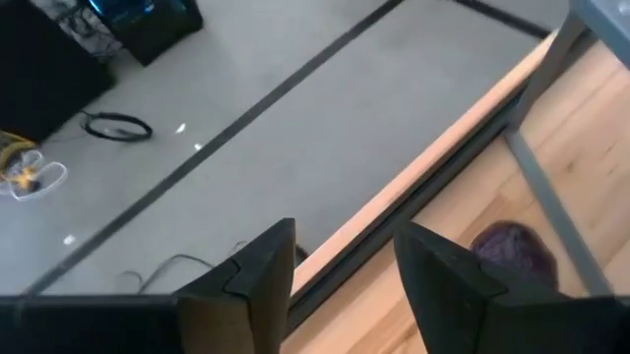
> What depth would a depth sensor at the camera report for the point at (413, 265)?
About 0.3 ft
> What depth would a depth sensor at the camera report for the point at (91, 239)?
About 4.8 ft
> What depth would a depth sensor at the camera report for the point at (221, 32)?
About 6.3 ft
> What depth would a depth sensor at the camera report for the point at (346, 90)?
About 5.0 ft
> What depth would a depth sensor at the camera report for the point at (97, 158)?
About 5.5 ft
